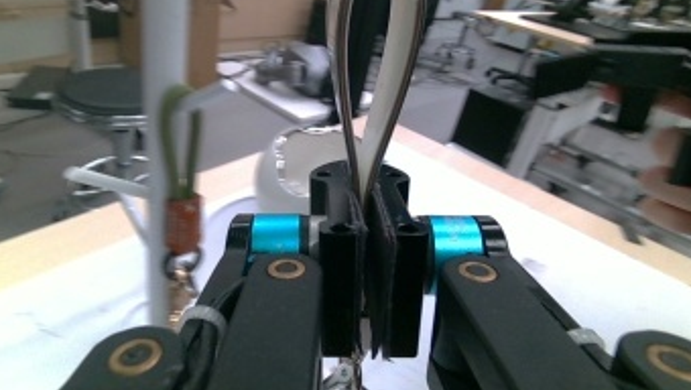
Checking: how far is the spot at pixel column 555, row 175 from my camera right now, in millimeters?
2254

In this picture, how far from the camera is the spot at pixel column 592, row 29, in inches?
76.3

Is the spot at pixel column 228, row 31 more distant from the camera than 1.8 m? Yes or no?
Yes

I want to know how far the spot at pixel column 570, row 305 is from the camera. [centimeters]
46.6

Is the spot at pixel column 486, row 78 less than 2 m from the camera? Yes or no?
No

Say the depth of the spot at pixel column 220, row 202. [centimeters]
48.3

